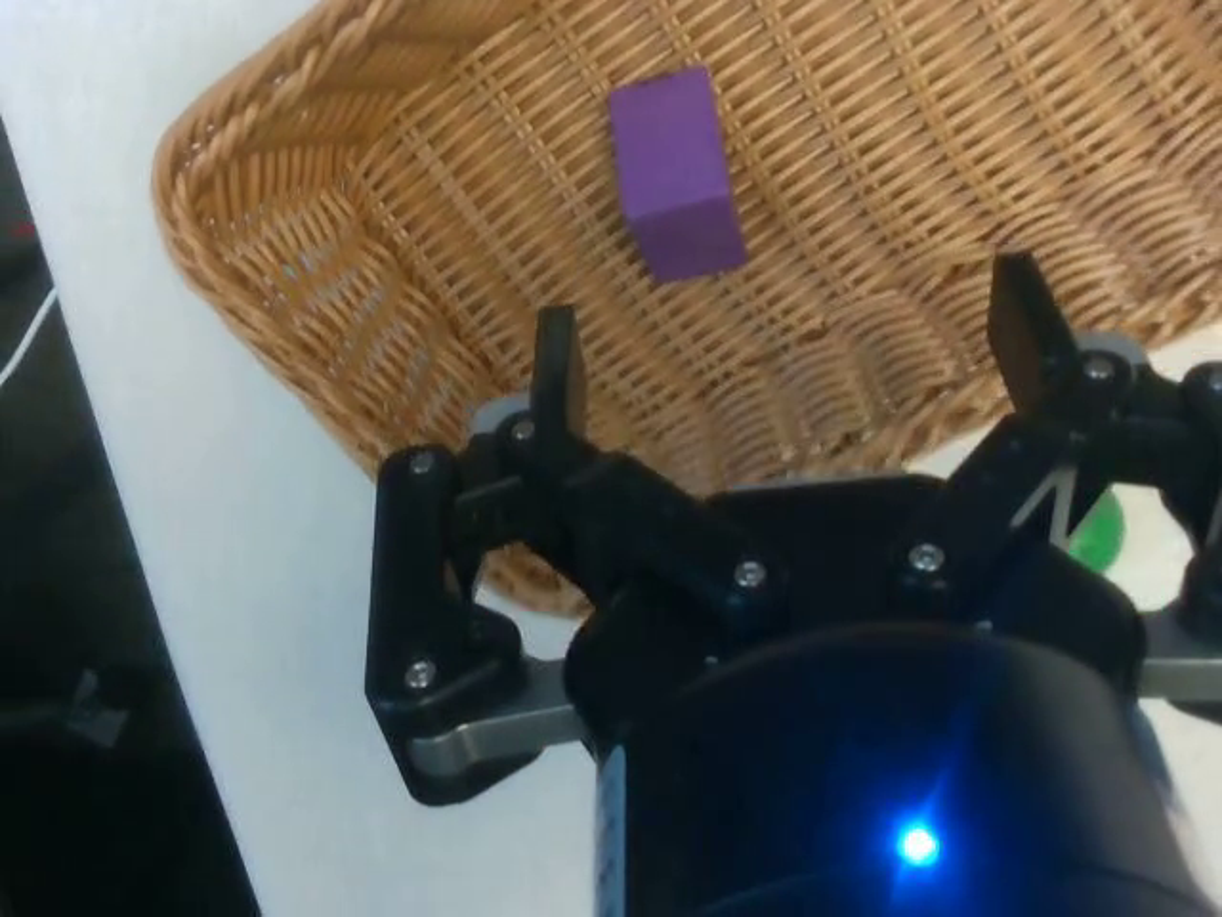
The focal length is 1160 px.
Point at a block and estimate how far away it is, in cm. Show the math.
Position in the image: (676, 199)
Endpoints: (653, 79), (693, 276)
Span in pixels = √((693 - 653)² + (276 - 79)²) = 201 px
True span ≈ 5.9 cm
Depth = focal length · true span / span in pixels = 1160 · 5.9 / 201 = 34.0 cm
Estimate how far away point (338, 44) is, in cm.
29.7
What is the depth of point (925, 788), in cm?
10.4
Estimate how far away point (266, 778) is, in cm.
52.6
